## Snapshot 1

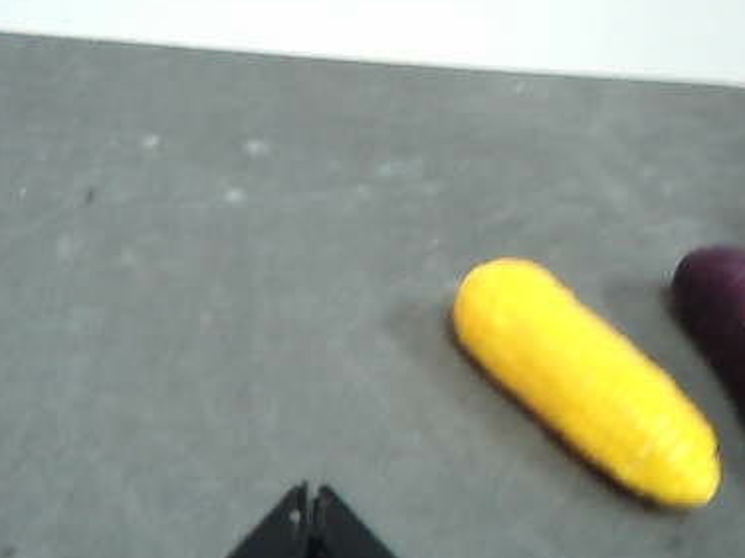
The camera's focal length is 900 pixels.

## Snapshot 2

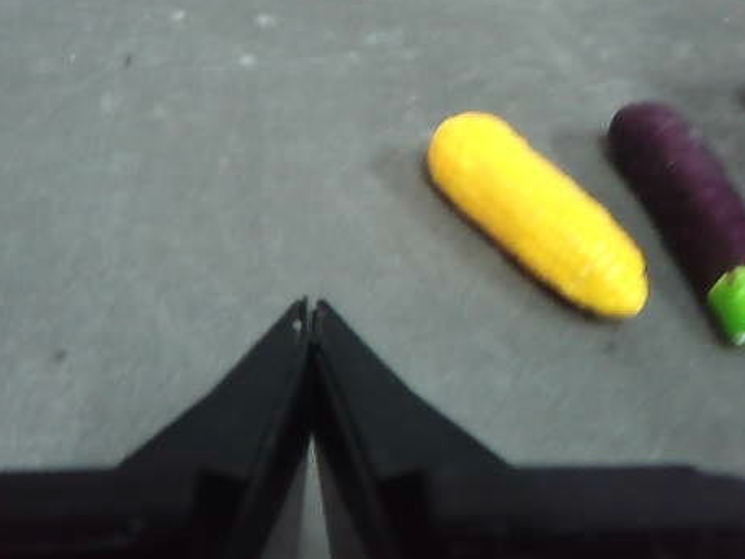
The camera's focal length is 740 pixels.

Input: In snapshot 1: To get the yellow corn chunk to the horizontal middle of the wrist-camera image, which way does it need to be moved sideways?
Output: left
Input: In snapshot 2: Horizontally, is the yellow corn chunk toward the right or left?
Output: right
